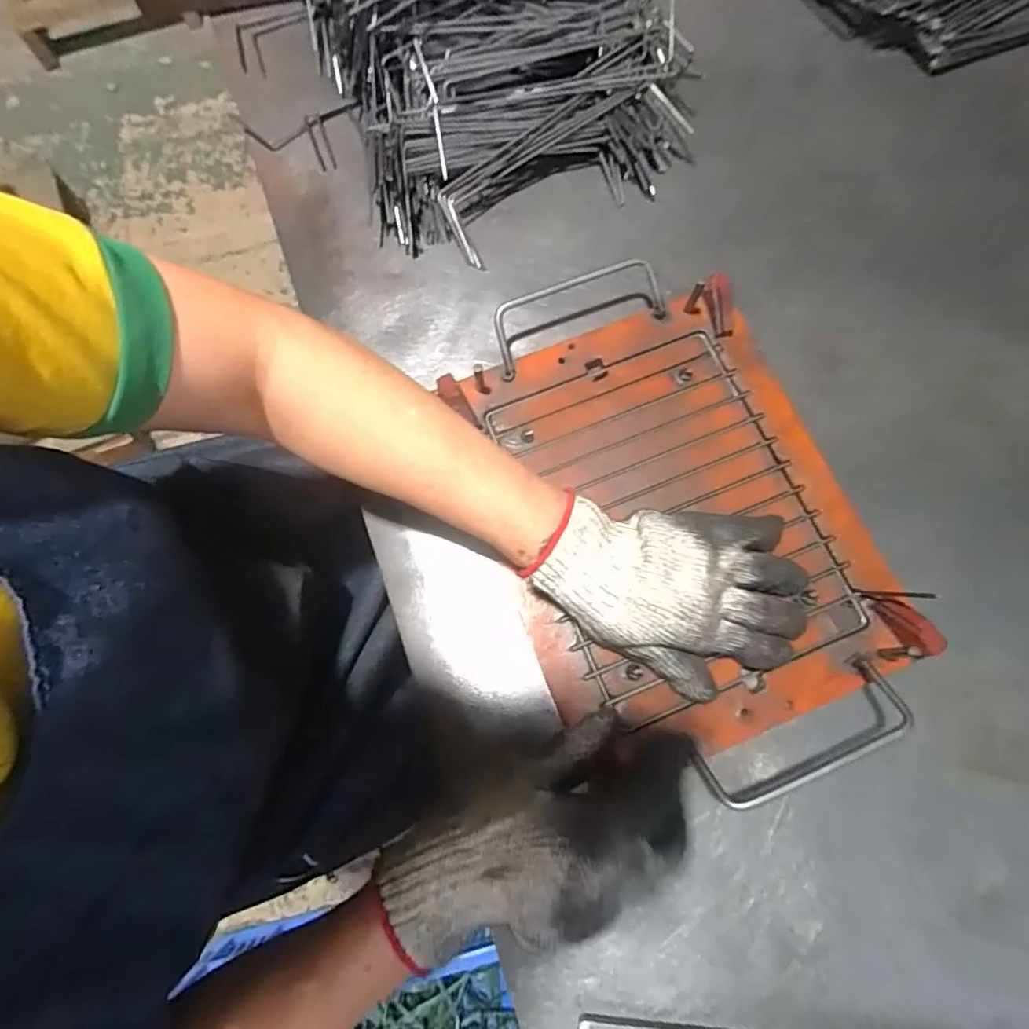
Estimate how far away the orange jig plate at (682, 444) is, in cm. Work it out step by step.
Edges: (514, 299), (827, 774)
True size ≈ 40.2 cm
Apparent size = √((827 - 514)² + (774 - 299)²) = 569 px
Focal length ≈ 550 px
Distance from the camera = focal length × true size / apparent size = 550 × 40.2 / 569 = 38.9 cm
